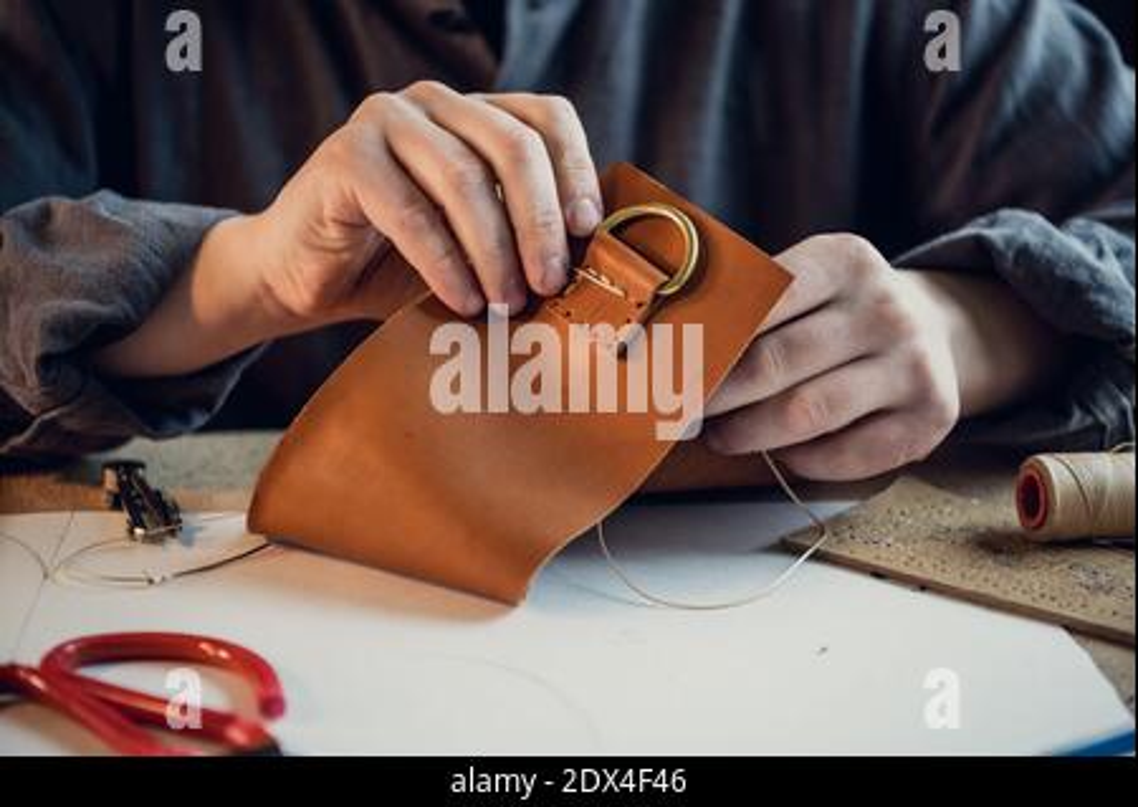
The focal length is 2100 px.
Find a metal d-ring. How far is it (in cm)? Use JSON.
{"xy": [679, 223], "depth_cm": 73.7}
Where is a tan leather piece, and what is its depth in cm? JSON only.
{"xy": [507, 459], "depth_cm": 75.2}
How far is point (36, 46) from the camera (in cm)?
92.0
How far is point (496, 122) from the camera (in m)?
0.77
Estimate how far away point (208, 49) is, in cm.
87.1
